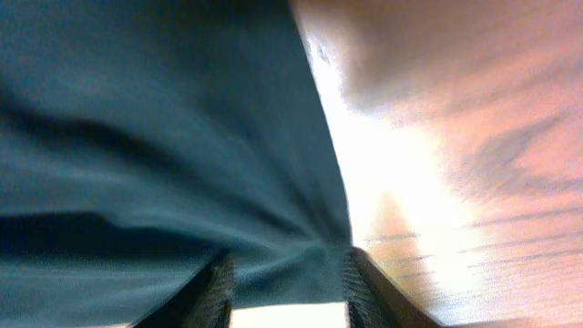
<question>From the wrist camera view, is the fabric @ (168, 165) on the gripper's left side?
Options: Yes | No</question>
<answer>Yes</answer>
<question>In the eye-in-hand camera, how far vertically is the fabric @ (168, 165) from the gripper's approach line?</question>
<answer>Up: 0.018 metres.</answer>
<question>Along the approach vector, what's the offset from the TCP to the fabric @ (168, 165)?
Options: 0.004 metres | 0.009 metres | 0.041 metres | 0.019 metres</question>
<answer>0.041 metres</answer>
